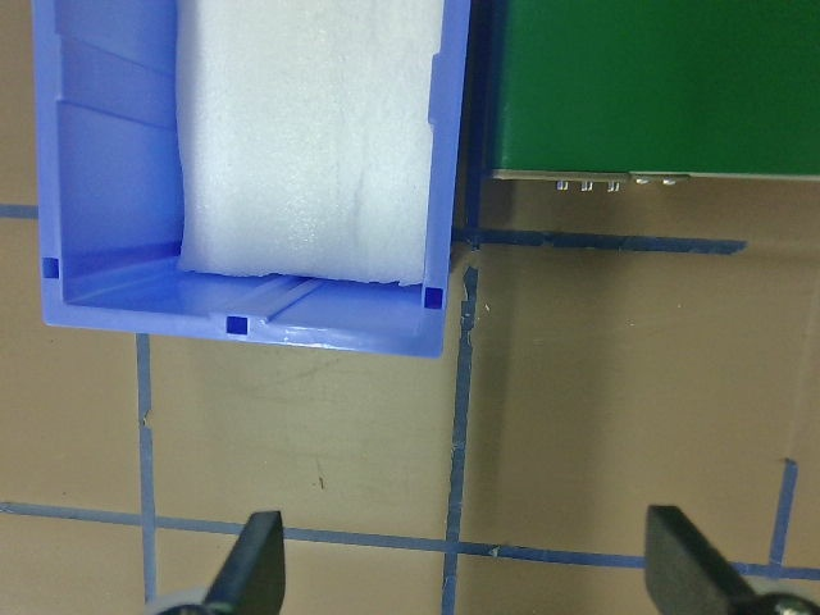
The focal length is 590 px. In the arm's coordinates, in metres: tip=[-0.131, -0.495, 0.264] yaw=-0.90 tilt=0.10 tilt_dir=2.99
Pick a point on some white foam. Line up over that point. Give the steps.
White foam: at (305, 135)
Spot straight below the gripper: (458, 327)
Offset right in the picture ≈ -0.100 m
Offset up in the picture ≈ 0.130 m
Picture right, in the arm's axes = (cos(yaw), sin(yaw)) = (cos(-0.90), sin(-0.90)) = (0.622, -0.783)
Picture up, in the arm's axes = (-sin(yaw), cos(yaw)) = (0.783, 0.622)
Move = offset right × picture right + offset up × picture up = -0.100 × (0.622, -0.783) + 0.130 × (0.783, 0.622) = (0.040, 0.159) m
New position = tip + move = (-0.131, -0.495) + (0.040, 0.159) = (-0.091, -0.336) m
Distance to move = √(0.040² + 0.159²) = 0.164 m
Lined up already (within 0.02 m)? 0.164 ≥ 0.02, so no
